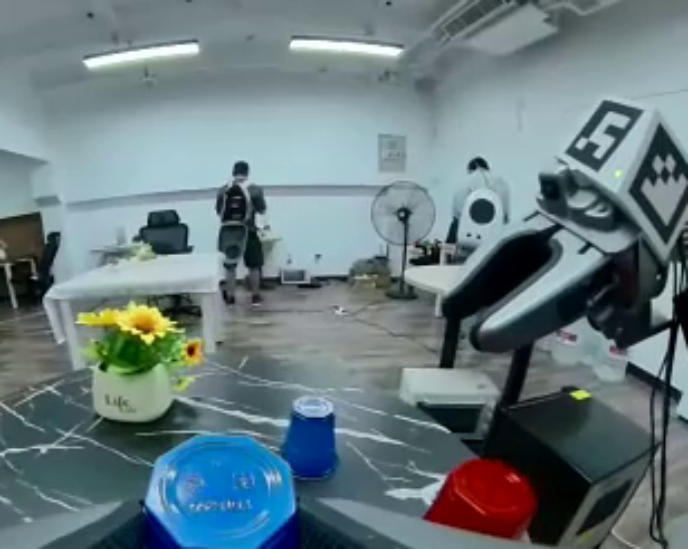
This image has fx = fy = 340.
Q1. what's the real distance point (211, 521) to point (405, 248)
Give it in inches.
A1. About 193 in.

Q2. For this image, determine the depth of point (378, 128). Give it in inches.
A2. It's about 211 in away.

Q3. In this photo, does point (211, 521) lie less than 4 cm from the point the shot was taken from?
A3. No

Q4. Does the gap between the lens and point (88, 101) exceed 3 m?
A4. Yes

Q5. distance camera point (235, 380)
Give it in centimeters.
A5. Point (235, 380) sits about 57 cm away.

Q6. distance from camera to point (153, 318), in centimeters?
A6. Roughly 43 cm from the viewpoint.

